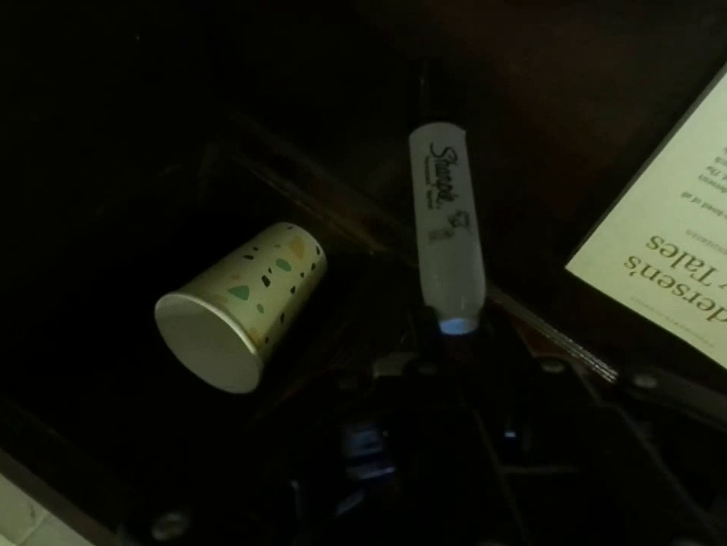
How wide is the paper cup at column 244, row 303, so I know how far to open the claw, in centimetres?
6.9 centimetres
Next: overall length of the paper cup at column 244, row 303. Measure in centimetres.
12.6 centimetres
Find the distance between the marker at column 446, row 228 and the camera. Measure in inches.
6.8 inches
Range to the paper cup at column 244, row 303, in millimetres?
353 millimetres
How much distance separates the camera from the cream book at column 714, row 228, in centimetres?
26.9 centimetres
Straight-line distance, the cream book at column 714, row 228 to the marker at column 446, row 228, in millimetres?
174 millimetres
